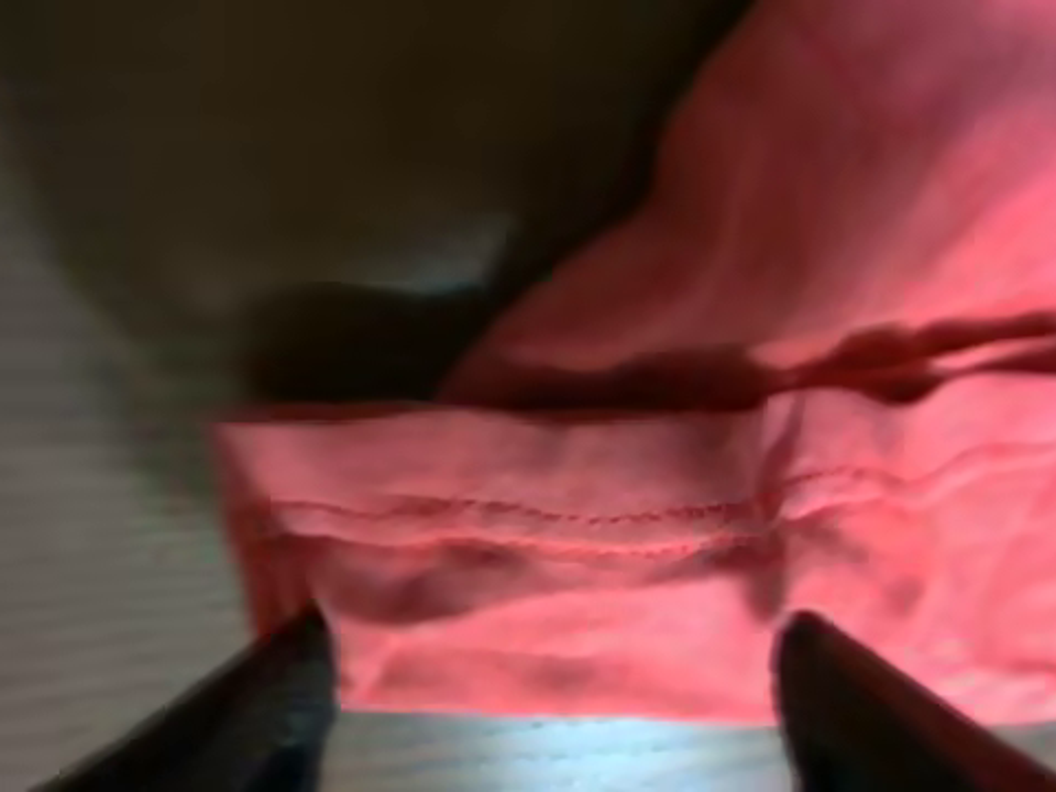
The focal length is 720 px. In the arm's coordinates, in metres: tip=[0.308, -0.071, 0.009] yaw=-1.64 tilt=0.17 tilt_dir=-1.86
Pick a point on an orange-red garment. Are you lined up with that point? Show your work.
Orange-red garment: pixel (863, 399)
Where the gripper would land: (546, 637)
Gap right in the picture ≈ 0.043 m
Gap up in the picture ≈ 0.030 m
Picture right, in the arm's axes = (cos(yaw), sin(yaw)) = (cos(-1.64), sin(-1.64)) = (-0.069, -0.998)
Picture up, in the arm's axes = (-sin(yaw), cos(yaw)) = (0.998, -0.069)
Move = gap right × picture right + gap up × picture up = 0.043 × (-0.069, -0.998) + 0.030 × (0.998, -0.069) = (0.027, -0.045) m
Target = tip + move = (0.308, -0.071) + (0.027, -0.045) = (0.335, -0.116) m
Length of the move = √(0.027² + (-0.045)²) = 0.052 m
Lined up (within 0.02 m)? 0.052 ≥ 0.02, so no
